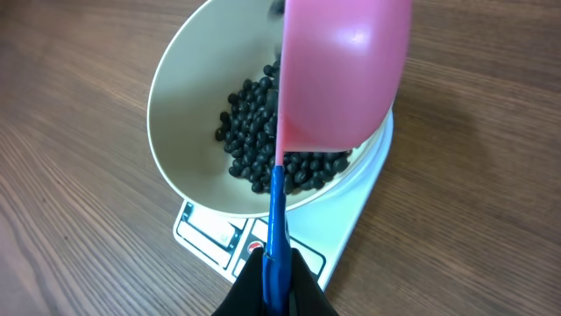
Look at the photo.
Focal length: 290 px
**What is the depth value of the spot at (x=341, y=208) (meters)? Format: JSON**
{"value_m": 0.215}

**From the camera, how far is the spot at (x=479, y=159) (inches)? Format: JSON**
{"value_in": 8.2}

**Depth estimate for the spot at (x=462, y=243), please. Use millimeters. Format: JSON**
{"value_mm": 200}

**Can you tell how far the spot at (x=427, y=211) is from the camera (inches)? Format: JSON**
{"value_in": 8.4}

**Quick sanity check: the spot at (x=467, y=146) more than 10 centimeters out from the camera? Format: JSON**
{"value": true}

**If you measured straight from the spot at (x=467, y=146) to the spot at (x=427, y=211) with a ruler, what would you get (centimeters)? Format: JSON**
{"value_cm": 5.8}

